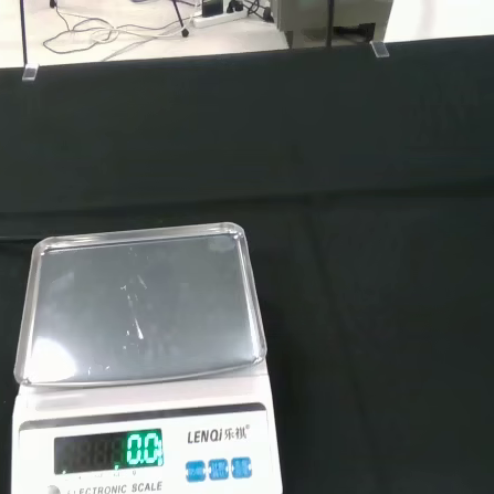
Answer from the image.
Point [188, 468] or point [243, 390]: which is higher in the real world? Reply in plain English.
The one that's higher is point [243, 390].
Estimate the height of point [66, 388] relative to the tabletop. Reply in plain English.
Measured up from the tabletop, point [66, 388] is at 61 mm.
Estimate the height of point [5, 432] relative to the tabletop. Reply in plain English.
Point [5, 432] is 0 mm above the tabletop.
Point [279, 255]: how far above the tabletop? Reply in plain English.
Relative to the tabletop, the height of point [279, 255] is 0 mm.
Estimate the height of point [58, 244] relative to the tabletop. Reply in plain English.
Point [58, 244] is 72 mm above the tabletop.
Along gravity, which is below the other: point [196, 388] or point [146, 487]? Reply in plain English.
The one that's lower is point [146, 487].
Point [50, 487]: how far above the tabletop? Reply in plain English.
Point [50, 487] is 29 mm above the tabletop.
